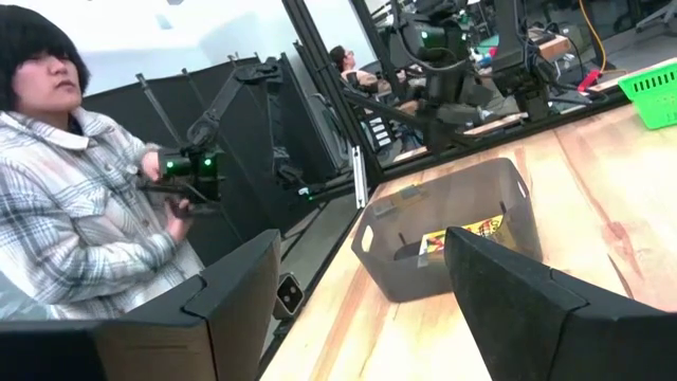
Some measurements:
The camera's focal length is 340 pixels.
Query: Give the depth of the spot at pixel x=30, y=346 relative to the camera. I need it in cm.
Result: 3.4 cm.
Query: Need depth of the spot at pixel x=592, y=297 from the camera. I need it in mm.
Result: 64 mm.
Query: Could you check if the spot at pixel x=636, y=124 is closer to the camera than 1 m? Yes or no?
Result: Yes.
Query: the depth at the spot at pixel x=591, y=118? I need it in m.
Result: 0.596 m.
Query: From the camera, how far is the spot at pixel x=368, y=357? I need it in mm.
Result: 334 mm.
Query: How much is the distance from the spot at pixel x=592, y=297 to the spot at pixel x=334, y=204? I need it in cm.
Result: 73.9 cm.
